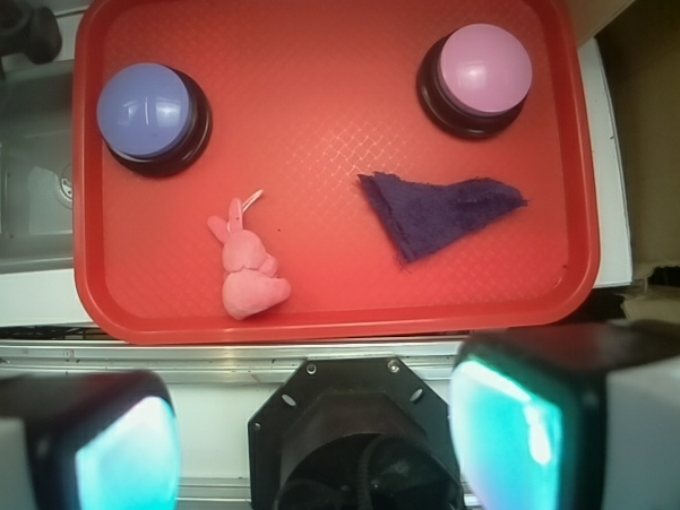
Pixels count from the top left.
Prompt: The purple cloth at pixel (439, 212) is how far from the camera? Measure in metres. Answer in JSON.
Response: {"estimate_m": 0.290}

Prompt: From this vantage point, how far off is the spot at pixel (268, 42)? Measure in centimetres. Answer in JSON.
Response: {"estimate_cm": 30.2}

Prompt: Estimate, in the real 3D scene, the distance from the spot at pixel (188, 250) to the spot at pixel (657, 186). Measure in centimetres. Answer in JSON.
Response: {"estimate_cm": 38.7}

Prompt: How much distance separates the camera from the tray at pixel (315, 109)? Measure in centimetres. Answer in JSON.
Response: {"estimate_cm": 30.1}

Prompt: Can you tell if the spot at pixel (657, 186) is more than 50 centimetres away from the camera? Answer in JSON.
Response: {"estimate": false}

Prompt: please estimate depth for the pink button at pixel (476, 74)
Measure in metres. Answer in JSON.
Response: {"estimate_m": 0.273}

